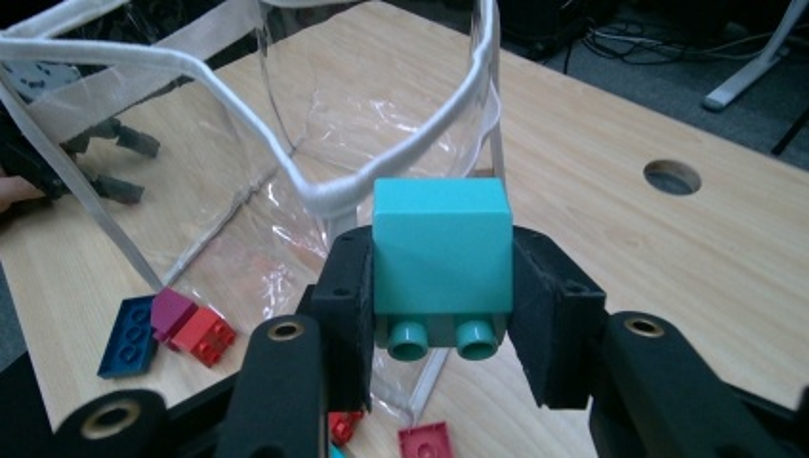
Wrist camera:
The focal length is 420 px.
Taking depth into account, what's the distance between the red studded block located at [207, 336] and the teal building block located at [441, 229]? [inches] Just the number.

10

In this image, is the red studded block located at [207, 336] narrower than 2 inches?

yes

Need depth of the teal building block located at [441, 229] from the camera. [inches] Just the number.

4

